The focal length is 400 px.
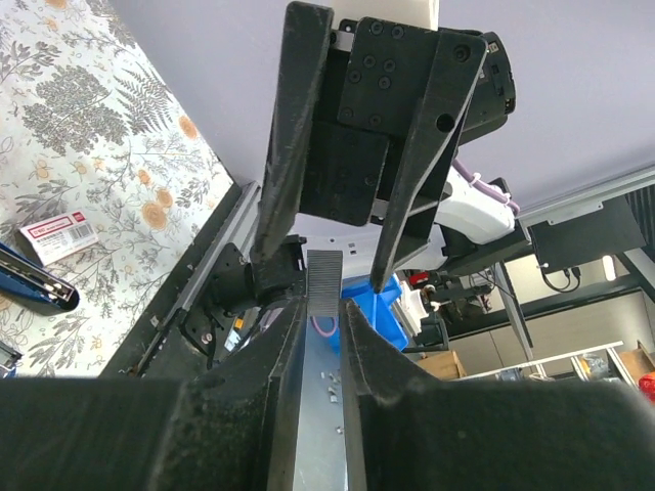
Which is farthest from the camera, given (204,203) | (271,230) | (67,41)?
(204,203)

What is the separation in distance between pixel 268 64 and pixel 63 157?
1.282ft

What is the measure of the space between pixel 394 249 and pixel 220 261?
1.616 ft

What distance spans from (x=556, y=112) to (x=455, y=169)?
0.44 metres

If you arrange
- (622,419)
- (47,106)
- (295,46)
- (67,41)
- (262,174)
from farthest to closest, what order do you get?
(262,174) → (67,41) → (47,106) → (295,46) → (622,419)

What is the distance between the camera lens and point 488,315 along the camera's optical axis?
12.892ft

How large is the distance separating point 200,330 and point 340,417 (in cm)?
40.4

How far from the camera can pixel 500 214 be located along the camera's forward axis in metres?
0.46

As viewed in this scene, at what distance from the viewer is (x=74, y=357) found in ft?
1.20

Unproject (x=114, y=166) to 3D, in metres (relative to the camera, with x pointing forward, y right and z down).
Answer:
(0.493, -0.269, -0.106)

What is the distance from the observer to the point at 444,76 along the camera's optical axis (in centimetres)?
17.3

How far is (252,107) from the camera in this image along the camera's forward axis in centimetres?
74.0

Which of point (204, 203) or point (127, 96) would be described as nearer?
point (127, 96)

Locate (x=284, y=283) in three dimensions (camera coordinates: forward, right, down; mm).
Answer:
(499, -57, 41)

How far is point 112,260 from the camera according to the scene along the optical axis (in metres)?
0.44

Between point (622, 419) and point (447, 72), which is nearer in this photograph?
point (622, 419)

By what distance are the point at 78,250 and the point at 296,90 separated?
1.069ft

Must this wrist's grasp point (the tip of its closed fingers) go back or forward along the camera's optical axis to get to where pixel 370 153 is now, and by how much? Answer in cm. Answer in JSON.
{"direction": "forward", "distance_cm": 5.5}

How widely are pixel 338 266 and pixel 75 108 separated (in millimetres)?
477

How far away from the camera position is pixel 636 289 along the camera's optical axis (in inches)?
133.35

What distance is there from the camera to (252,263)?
524 mm

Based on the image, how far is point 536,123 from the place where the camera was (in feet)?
2.36

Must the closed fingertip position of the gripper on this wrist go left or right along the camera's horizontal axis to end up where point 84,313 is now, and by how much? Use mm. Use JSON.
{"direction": "left", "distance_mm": 239}

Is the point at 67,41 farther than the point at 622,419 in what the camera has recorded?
Yes

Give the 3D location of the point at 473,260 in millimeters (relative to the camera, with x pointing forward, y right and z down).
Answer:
(518, 187, 12)

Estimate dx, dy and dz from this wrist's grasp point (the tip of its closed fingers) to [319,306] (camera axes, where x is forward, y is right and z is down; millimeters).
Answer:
(-3, 0, 2)

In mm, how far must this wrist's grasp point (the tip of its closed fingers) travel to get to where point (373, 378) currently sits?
77
